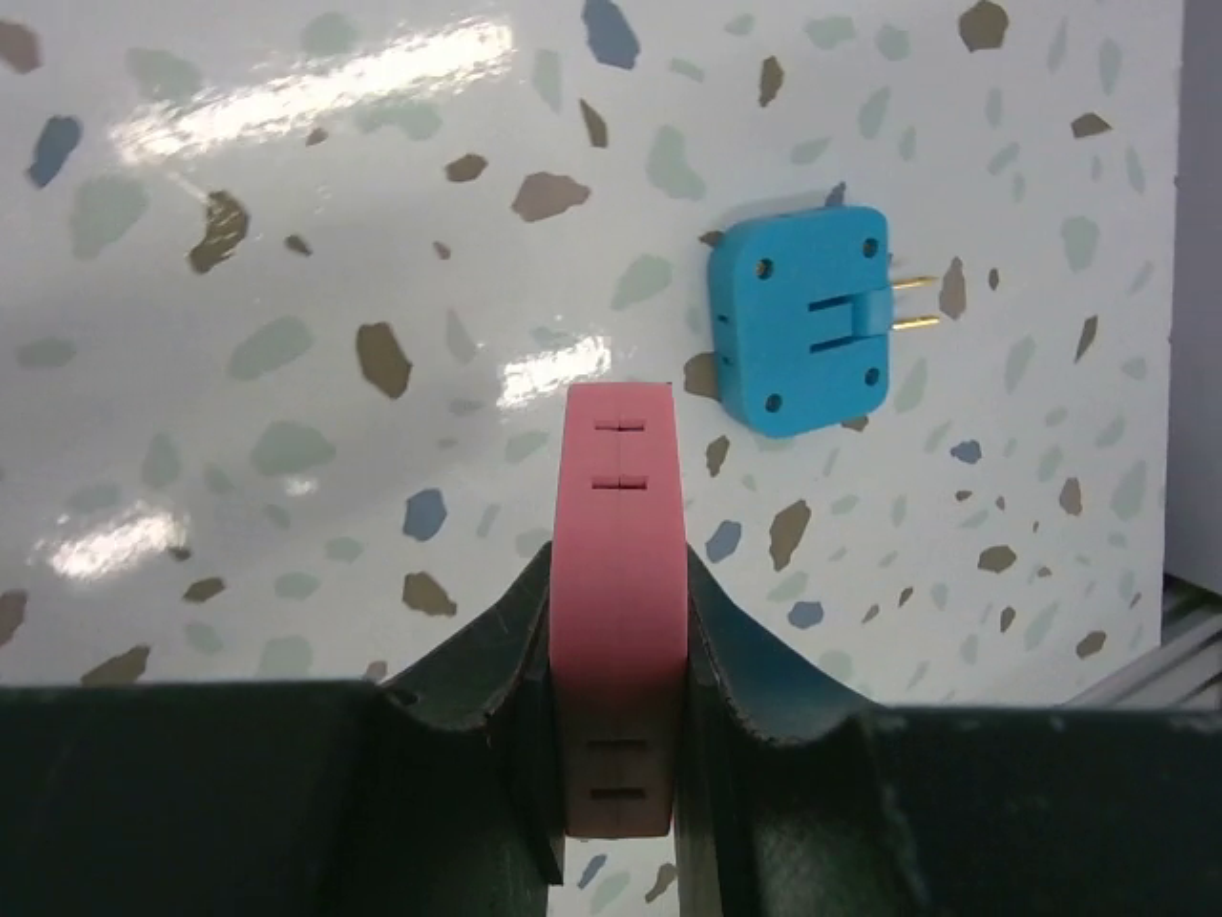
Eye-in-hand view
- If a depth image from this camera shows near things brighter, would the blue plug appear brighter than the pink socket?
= no
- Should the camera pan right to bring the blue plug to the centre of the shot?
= yes
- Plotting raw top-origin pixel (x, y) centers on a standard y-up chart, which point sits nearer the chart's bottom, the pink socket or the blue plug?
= the blue plug
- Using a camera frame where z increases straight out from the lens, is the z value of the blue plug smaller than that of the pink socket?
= no
